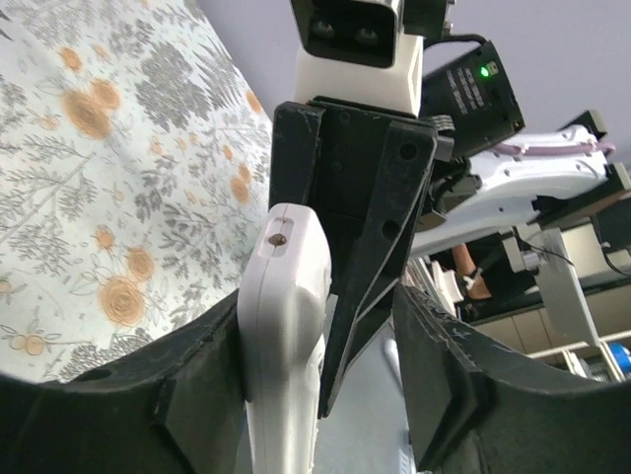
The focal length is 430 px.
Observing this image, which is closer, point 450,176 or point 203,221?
point 450,176

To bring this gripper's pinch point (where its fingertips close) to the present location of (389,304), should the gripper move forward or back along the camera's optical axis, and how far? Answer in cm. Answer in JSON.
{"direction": "forward", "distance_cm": 6.8}

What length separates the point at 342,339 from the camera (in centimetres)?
17.0

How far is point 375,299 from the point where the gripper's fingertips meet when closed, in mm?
50

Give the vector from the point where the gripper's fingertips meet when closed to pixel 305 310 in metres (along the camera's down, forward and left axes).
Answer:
(-0.001, -0.036, 0.008)

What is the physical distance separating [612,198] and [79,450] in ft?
1.621

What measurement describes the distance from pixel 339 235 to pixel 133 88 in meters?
0.357

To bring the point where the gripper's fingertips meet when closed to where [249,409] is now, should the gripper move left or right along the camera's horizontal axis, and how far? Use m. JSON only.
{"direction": "left", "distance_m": 0.025}

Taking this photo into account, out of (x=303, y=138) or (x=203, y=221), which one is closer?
(x=303, y=138)

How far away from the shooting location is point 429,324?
10.5 cm

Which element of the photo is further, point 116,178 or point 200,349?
point 116,178

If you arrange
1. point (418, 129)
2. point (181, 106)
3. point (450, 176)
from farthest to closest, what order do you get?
point (181, 106)
point (450, 176)
point (418, 129)

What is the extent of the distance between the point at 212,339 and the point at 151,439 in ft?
0.110

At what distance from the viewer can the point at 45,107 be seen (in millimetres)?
352

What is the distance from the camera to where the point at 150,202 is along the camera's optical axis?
41.8 centimetres

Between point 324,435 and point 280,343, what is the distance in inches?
19.18

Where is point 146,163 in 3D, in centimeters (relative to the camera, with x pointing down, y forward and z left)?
(-7.4, 43.5, 17.0)

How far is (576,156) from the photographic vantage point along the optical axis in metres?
0.390

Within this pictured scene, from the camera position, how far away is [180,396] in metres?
0.072

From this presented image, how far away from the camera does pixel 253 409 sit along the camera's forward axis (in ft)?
0.422

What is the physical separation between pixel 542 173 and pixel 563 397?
37.9 cm

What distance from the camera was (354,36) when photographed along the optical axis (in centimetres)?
17.4

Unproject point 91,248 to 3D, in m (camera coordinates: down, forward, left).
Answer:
(0.009, 0.343, 0.177)

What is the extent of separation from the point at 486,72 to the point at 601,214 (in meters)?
0.828

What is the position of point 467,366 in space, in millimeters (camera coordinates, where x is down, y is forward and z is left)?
(24, 78, -29)

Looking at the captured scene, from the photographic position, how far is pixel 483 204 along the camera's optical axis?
46.2 centimetres

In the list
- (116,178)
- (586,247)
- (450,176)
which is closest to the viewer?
(450,176)
